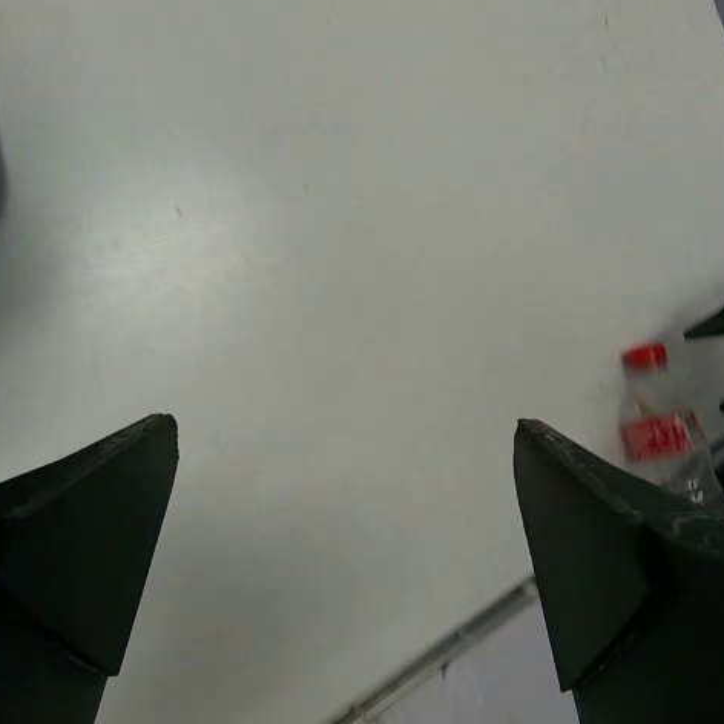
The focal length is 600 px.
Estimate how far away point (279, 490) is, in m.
0.40
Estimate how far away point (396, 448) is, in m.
0.44
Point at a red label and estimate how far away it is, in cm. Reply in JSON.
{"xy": [660, 436], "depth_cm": 48.7}
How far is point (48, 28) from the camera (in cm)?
36.7
